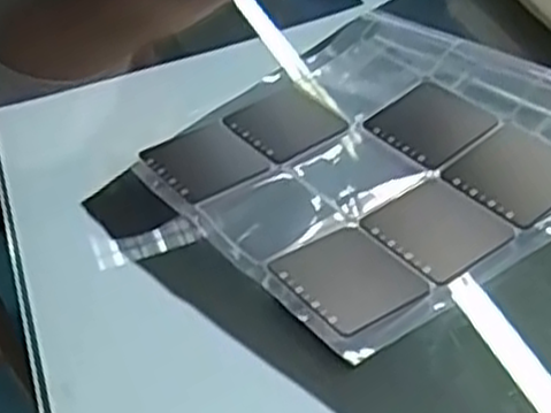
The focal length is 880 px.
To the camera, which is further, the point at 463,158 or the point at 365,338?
the point at 463,158

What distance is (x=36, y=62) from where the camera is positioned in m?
0.780

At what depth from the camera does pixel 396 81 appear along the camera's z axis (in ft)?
1.643

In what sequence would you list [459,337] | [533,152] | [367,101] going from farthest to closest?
1. [367,101]
2. [533,152]
3. [459,337]

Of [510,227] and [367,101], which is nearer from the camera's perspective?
[510,227]

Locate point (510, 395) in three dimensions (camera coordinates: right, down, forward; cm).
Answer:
(8.8, 7.0, 32.7)

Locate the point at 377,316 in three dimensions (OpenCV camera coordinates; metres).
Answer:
(0.042, 0.045, 0.361)

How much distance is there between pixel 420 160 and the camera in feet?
1.453

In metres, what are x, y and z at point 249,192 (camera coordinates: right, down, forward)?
(-0.013, -0.007, 0.436)

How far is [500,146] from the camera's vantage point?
44.0 centimetres

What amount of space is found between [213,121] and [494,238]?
0.579ft

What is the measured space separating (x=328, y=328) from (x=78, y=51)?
498 mm

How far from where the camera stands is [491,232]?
0.398 metres

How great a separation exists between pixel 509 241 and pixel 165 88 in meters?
0.248

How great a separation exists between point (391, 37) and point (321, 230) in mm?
181

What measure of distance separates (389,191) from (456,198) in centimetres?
3.2

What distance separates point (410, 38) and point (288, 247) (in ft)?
0.651

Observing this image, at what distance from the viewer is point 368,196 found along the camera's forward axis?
0.423 metres

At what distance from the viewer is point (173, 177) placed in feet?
1.474

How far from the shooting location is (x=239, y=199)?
0.430 m

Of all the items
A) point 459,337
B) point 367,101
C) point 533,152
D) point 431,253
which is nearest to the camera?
point 459,337

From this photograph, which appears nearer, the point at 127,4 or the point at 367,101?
the point at 367,101

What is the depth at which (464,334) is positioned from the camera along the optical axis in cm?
35.1
